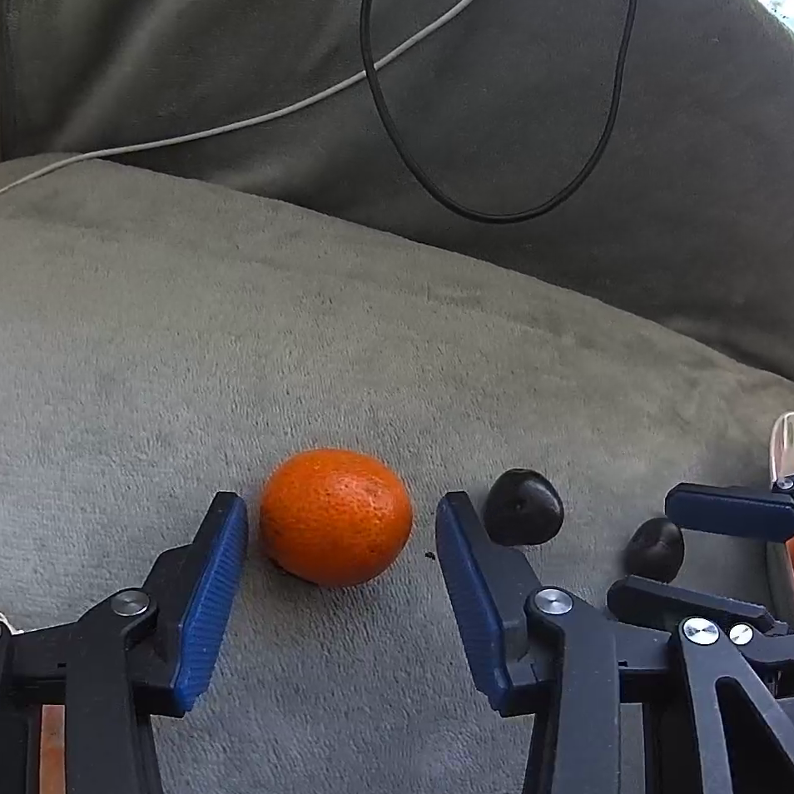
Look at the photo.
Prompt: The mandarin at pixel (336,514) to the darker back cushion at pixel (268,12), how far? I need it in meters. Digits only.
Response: 0.186

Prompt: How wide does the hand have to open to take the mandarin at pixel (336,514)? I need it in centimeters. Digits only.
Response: 3.6

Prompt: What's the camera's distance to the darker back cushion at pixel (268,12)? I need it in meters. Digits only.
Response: 0.166

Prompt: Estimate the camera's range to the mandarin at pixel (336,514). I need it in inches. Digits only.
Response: 4.2

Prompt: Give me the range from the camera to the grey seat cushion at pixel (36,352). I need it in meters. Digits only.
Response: 0.138

